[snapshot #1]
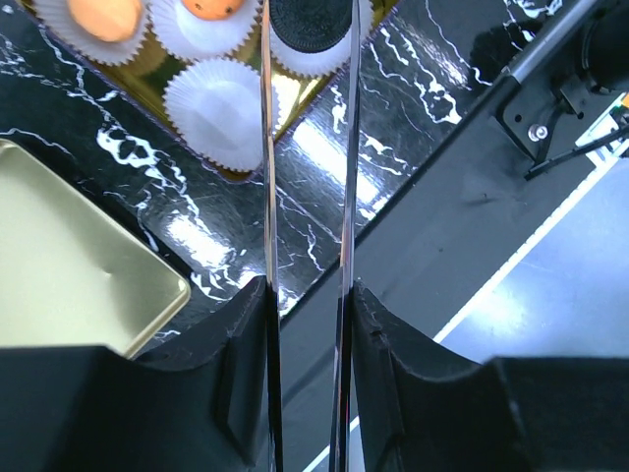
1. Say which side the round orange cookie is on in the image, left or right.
Left.
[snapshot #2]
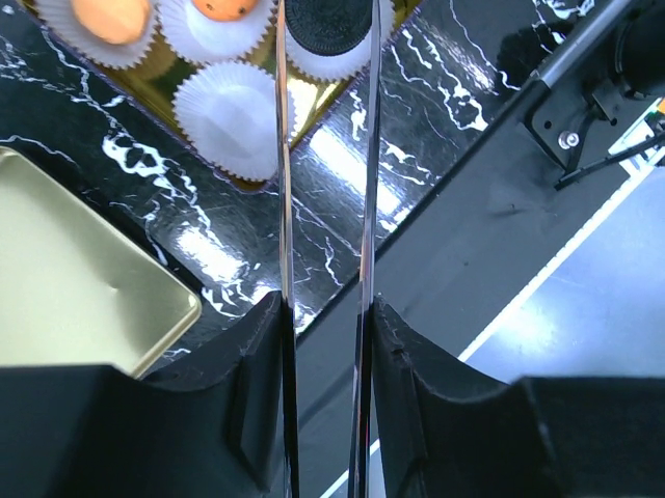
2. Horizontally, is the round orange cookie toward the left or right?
Left.
